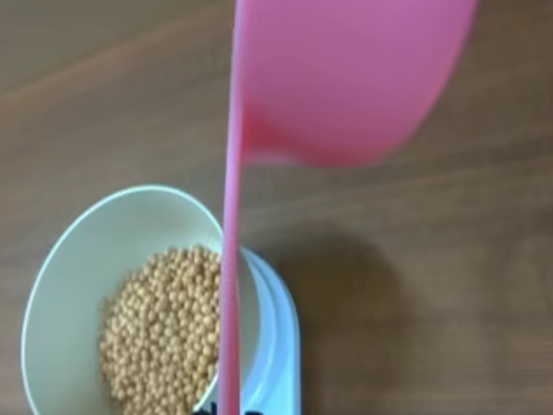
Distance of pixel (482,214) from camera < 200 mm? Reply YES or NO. NO
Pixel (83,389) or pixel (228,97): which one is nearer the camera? pixel (83,389)
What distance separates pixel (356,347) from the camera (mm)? 367
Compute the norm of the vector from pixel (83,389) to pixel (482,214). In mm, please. 285
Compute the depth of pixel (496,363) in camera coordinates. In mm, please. 328
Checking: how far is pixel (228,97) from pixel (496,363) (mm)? 303
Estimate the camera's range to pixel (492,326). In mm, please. 336
